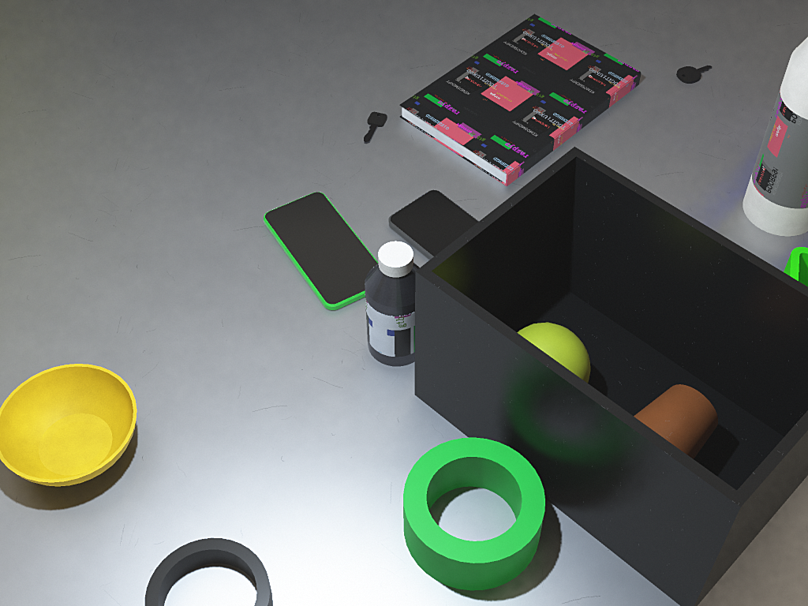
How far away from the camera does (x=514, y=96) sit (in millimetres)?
1232

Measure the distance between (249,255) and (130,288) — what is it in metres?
0.12

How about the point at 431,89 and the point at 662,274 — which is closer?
the point at 662,274

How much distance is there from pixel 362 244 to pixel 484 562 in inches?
15.07

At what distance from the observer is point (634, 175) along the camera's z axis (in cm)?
117.6

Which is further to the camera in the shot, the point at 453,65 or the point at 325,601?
the point at 453,65

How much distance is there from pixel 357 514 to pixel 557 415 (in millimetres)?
199

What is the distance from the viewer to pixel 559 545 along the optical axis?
0.90 metres

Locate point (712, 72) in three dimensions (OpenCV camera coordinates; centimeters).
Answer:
(36.0, -27.0, 128.6)

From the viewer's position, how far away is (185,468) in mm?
949

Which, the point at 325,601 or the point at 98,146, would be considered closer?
the point at 325,601

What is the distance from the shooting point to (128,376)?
101.1cm

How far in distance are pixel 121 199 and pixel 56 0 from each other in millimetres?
377

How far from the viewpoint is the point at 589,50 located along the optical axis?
4.212 ft

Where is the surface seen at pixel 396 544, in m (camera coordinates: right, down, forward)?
(-0.006, 0.198, 0.902)

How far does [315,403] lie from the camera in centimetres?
99.1

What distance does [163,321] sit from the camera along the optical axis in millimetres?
1052
